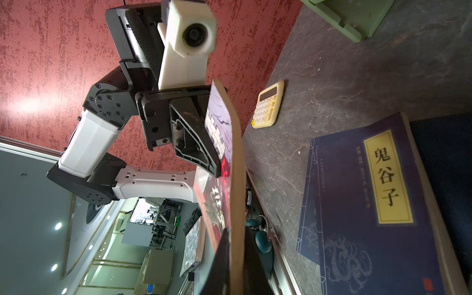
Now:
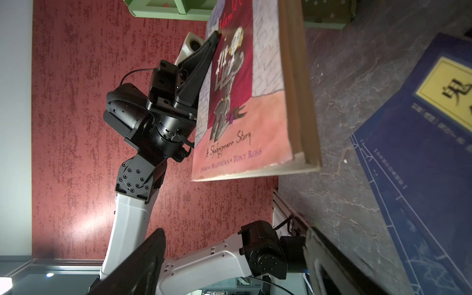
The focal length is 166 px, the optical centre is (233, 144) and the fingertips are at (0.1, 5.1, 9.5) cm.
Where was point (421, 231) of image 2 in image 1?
[317, 216]
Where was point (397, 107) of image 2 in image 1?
[348, 142]
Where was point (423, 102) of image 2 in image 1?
[363, 149]
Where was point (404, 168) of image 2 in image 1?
[330, 180]
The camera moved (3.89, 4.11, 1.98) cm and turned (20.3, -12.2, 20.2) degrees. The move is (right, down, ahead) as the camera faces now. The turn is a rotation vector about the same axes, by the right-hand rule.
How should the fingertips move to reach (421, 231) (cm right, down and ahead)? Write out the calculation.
In image 1: (317, 216)
Lens distortion: small, but non-square pixels can throw off triangulation
Estimated depth: about 15.0 cm
Right of the camera: about 17.1 cm
Down from the camera: about 7.4 cm
Offset = (right, down, depth) - fingertips = (17.1, 7.4, 15.0) - (0.1, 5.1, 9.5) = (17.0, 2.3, 5.5) cm
Would closing now pinch that exact spot? no
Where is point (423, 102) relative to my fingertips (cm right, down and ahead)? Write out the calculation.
In image 1: (363, 149)
Lens distortion: small
Corrected for the turn = (363, 149) rotated by (-20.3, 12.2, -20.2) degrees = (440, 151)
Parallax in y = 151 - 102 = 49 px
Pixels from centre = 151 - 144 = 7 px
Depth = (focal length * move down - pixels from centre * move ahead) / parallax = (166 * 4.11 - 7 * 1.98) / 49 = (682.26 - 13.86) / 49 = 668.4 / 49 = 13.6 cm
Right of the camera: about 15.8 cm
Down from the camera: about -3.3 cm
Offset = (right, down, depth) - fingertips = (15.8, -3.3, 13.6) - (0.1, 5.1, 9.5) = (15.7, -8.4, 4.1) cm
Would closing now pinch that exact spot? no
